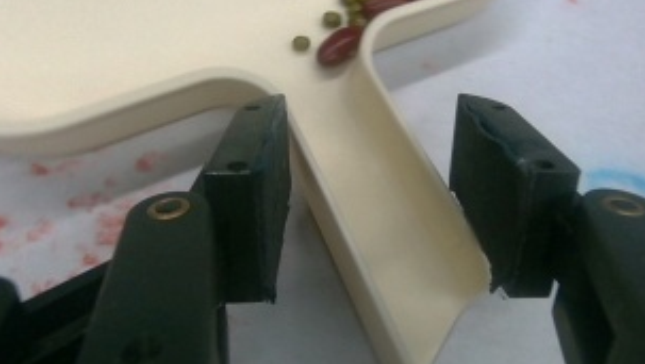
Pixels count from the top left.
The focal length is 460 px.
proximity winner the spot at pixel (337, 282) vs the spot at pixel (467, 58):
the spot at pixel (337, 282)
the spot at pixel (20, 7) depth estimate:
5.2 in
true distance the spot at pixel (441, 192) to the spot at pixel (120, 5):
4.1 in
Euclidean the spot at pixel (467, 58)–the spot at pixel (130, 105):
3.8 in
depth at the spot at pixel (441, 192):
4.7 in
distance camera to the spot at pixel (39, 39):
5.1 in
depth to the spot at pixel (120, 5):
5.3 in
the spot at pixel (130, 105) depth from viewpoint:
4.4 in
